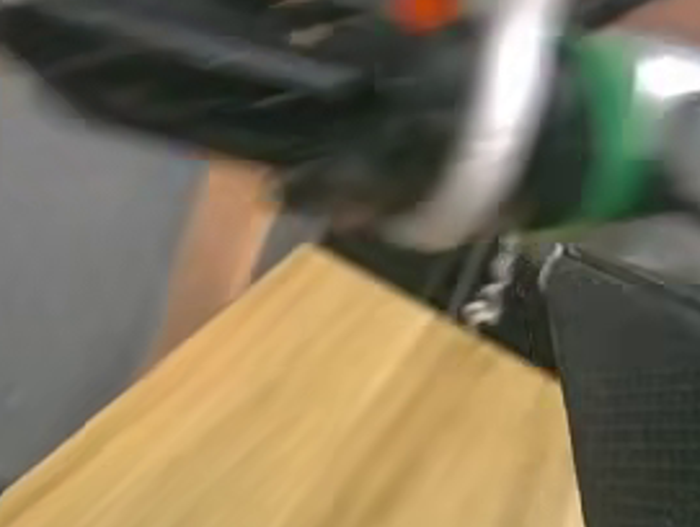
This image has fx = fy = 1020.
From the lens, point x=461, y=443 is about 0.574 m away.
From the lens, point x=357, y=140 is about 0.220 m away.
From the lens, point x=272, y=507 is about 0.495 m away.
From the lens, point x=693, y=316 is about 0.089 m away.
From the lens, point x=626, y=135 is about 0.243 m away.
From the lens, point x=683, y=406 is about 0.087 m away.
